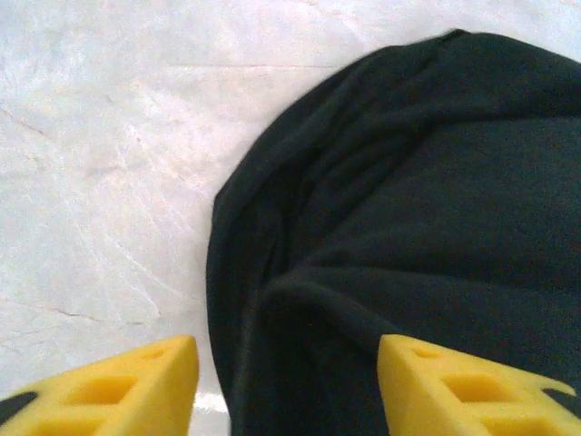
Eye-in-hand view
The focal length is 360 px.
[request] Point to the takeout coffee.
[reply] I can't tell, because I don't see any takeout coffee.
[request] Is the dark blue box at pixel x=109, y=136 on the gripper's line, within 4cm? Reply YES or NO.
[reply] I can't tell, because I don't see any dark blue box.
